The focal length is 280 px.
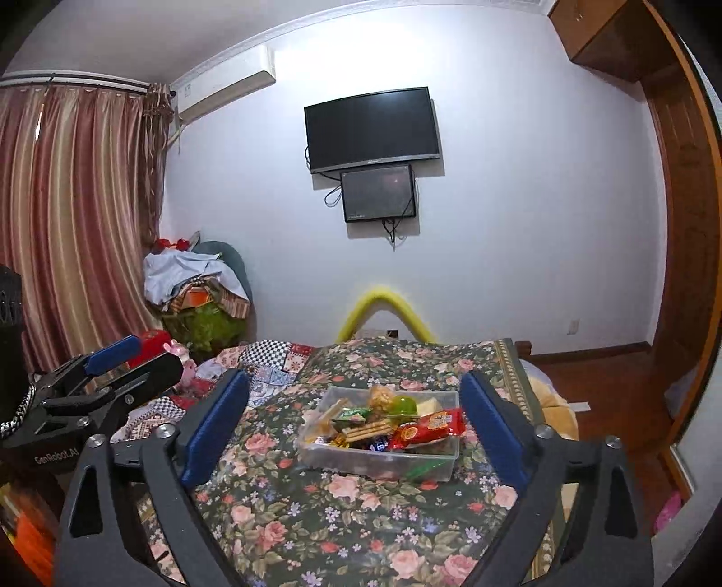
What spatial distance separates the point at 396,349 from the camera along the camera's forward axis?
900 millimetres

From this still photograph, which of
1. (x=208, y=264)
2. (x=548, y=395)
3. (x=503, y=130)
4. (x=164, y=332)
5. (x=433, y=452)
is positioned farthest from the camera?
(x=208, y=264)

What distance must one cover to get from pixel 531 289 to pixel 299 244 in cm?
144.5

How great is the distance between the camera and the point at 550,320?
1428 millimetres

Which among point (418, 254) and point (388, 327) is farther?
point (388, 327)

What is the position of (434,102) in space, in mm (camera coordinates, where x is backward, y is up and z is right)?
(-1230, 1102, 455)

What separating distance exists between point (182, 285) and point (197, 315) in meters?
0.206

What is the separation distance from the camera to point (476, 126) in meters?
1.215

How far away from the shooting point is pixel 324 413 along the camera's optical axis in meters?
0.490

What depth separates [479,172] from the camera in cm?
129.9

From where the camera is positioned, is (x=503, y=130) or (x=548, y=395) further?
(x=503, y=130)

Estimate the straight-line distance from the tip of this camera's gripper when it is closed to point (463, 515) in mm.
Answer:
340

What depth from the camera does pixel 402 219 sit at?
148.6cm

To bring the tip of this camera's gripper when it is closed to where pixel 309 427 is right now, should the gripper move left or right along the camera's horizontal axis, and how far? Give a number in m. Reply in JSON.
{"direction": "left", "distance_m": 0.076}

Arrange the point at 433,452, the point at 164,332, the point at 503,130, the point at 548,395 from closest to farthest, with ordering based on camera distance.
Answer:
1. the point at 433,452
2. the point at 548,395
3. the point at 164,332
4. the point at 503,130

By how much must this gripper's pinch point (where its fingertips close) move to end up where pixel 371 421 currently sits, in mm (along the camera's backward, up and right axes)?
(-296, -161, 28)

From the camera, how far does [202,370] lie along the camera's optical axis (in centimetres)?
109.7

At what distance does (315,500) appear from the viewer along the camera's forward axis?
35.1 centimetres

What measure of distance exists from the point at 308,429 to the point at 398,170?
51.75 inches

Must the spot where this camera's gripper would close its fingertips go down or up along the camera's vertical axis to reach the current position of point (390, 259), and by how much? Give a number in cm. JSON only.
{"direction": "up", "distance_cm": 26.7}

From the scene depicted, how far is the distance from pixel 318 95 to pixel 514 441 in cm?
185.4

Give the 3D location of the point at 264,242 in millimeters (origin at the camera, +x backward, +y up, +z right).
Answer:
(-1747, 378, -586)

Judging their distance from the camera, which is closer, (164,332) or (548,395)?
(548,395)

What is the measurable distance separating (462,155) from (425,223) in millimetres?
453

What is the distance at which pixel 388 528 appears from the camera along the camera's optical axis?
28.4 cm

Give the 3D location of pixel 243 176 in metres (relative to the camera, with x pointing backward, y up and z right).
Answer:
(-1.649, 0.827, -0.737)

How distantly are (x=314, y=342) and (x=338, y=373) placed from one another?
1.176 meters
